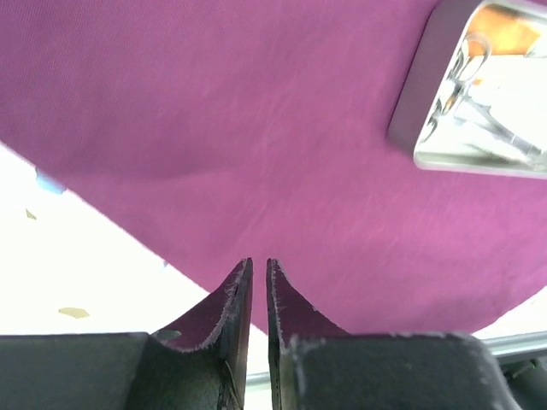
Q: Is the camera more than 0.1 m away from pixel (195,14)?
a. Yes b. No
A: a.
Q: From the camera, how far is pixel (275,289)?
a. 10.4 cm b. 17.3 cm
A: a.
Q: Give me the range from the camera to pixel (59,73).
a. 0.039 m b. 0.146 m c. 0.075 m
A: b.
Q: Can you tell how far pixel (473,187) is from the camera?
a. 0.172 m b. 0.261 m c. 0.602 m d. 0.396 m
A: b.
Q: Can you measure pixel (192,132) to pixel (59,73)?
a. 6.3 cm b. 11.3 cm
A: a.
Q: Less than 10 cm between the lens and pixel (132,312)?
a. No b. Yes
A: a.
